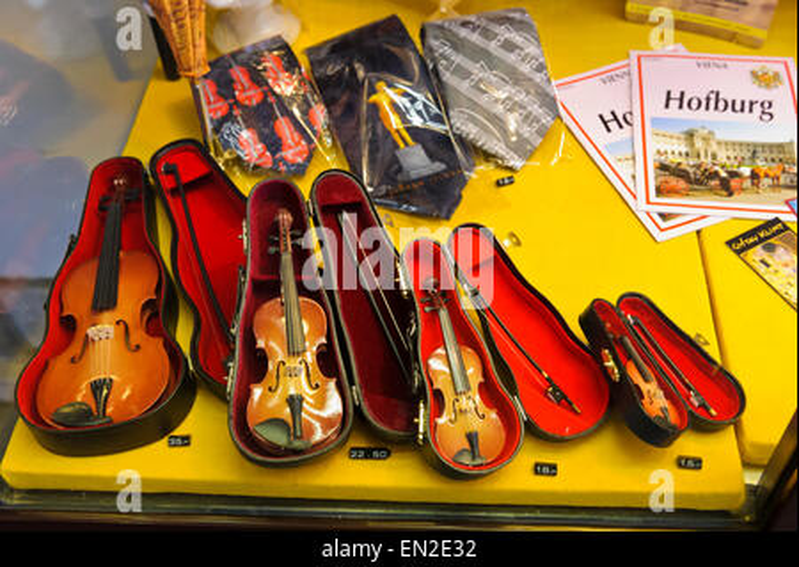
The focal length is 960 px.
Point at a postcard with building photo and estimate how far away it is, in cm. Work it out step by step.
Pixel: (615, 139)
Edges: (577, 75), (672, 237)
Apparent size = √((672 - 577)² + (237 - 75)²) = 188 px
Actual size ≈ 15.2 cm
Distance from the camera = focal length · actual size / apparent size = 960 · 15.2 / 188 = 77.6 cm
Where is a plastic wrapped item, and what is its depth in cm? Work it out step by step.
Pixel: (391, 119)
Edges: (347, 34), (443, 217)
Apparent size = √((443 - 347)² + (217 - 34)²) = 207 px
Actual size ≈ 16.5 cm
Distance from the camera = focal length · actual size / apparent size = 960 · 16.5 / 207 = 76.5 cm
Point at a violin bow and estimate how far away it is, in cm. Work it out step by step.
Pixel: (521, 349)
Edges: (453, 263), (576, 413)
Apparent size = √((576 - 453)² + (413 - 263)²) = 194 px
Actual size ≈ 12.8 cm
Distance from the camera = focal length · actual size / apparent size = 960 · 12.8 / 194 = 63.3 cm
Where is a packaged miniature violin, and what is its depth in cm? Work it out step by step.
Pixel: (109, 329)
Edges: (94, 454), (126, 159)
Apparent size = √((126 - 94)² + (454 - 159)²) = 297 px
Actual size ≈ 19.7 cm
Distance from the camera = focal length · actual size / apparent size = 960 · 19.7 / 297 = 63.7 cm
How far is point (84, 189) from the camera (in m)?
0.716
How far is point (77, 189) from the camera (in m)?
0.714
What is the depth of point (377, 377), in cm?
63.8
